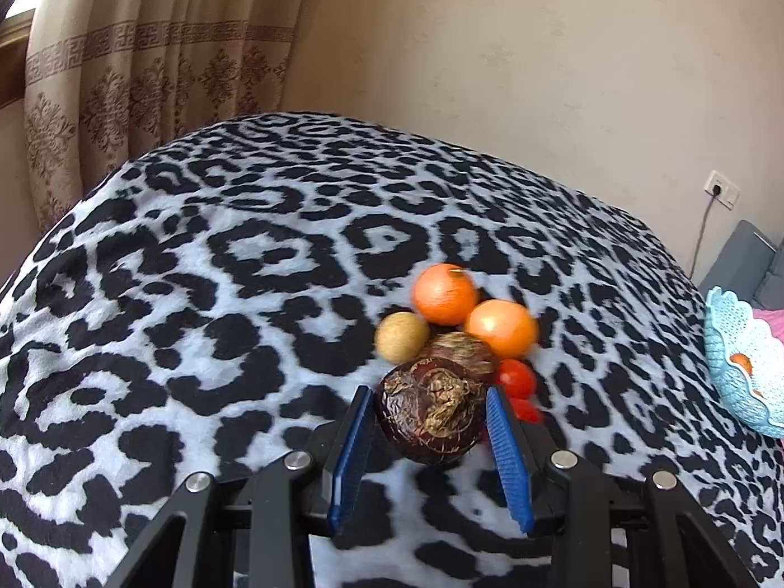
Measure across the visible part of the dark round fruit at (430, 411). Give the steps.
True size ≈ 3.9 cm
Edges: (430, 357), (430, 464)
Size in pixels = 464 - 357 = 107 px
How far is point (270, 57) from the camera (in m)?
0.77
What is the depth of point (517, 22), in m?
0.71
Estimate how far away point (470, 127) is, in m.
0.94
